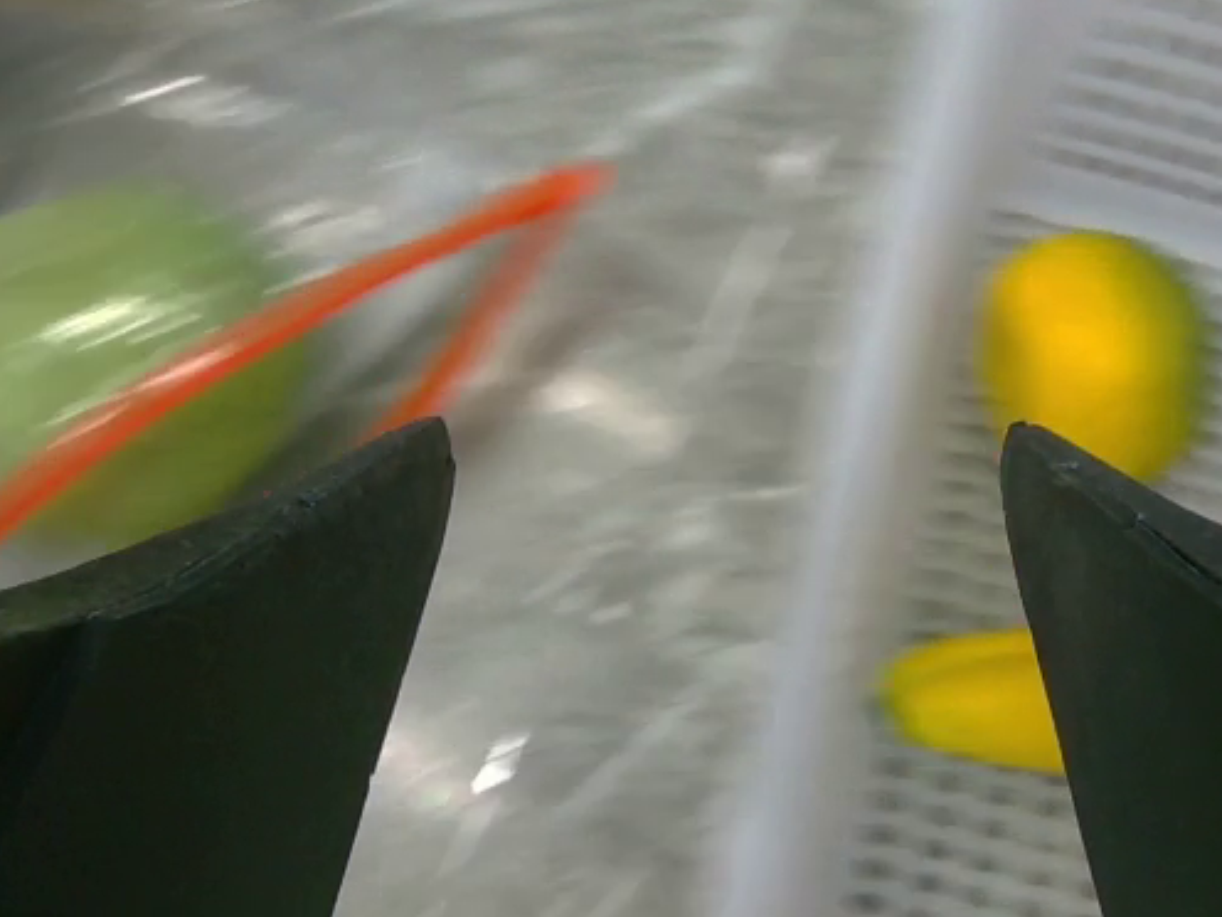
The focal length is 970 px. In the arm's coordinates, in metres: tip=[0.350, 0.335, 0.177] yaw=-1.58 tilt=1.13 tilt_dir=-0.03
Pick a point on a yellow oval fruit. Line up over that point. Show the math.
Yellow oval fruit: pixel (1095, 331)
Spot straight below the gripper: (725, 516)
Gap right in the image ~ 0.102 m
Gap up in the image ~ 0.047 m
Image right, in the arm's axes = (cos(yaw), sin(yaw)) = (cos(-1.58), sin(-1.58)) = (-0.009, -1.000)
Image up, in the arm's axes = (-sin(yaw), cos(yaw)) = (1.000, -0.009)
Move = gap right * image right + gap up * image up = 0.102 * (-0.009, -1.000) + 0.047 * (1.000, -0.009) = (0.046, -0.102) m
New position = tip + move = (0.350, 0.335) + (0.046, -0.102) = (0.396, 0.233) m
Length of the move = sqrt(0.046**2 + (-0.102)**2) = 0.112 m
Already lined up (within 0.02 m)? 0.112 >= 0.02, so no
